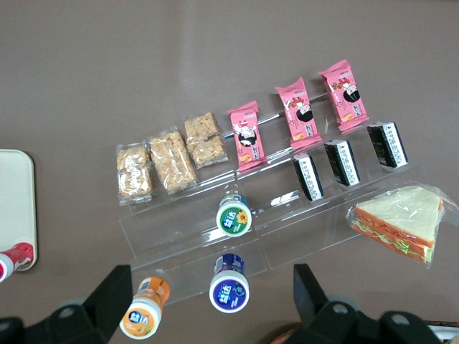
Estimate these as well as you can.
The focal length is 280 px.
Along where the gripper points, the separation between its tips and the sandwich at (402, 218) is 0.216 meters.
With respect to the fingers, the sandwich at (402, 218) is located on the right.
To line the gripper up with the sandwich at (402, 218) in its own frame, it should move 0.240 meters right and 0.037 meters down.
